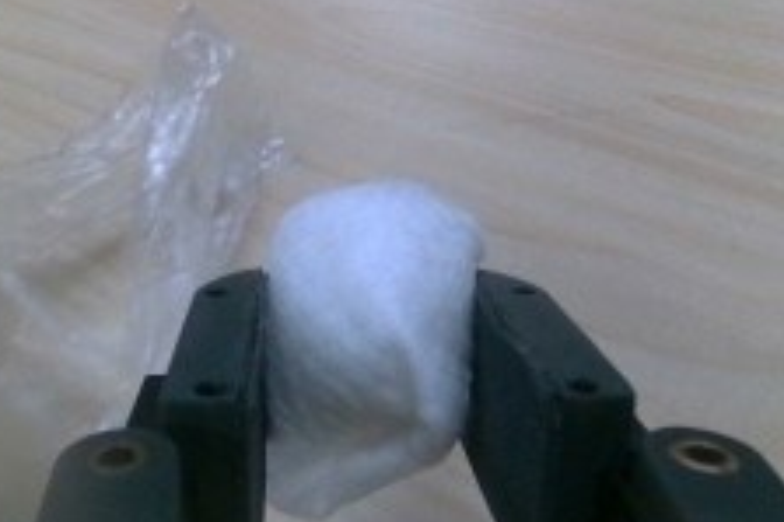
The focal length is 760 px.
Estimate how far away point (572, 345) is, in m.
0.084
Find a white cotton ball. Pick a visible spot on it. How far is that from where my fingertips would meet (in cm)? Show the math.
Where the fingertips would meet: pixel (355, 345), depth: about 11.2 cm
White cotton ball: pixel (376, 243), depth: about 10.1 cm
Ahead = object depth - fingertip depth = 10.1 - 11.2 = -1.1 cm
Right of the fingertips: about 0.2 cm
Down from the fingertips: about -1.4 cm
Total distance = sqrt(ahead^2 + right^2 + down^2) = sqrt((-1.1)^2 + 0.2^2 + (-1.4)^2) = 1.8 cm
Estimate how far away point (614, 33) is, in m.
0.209
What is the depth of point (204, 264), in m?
0.178
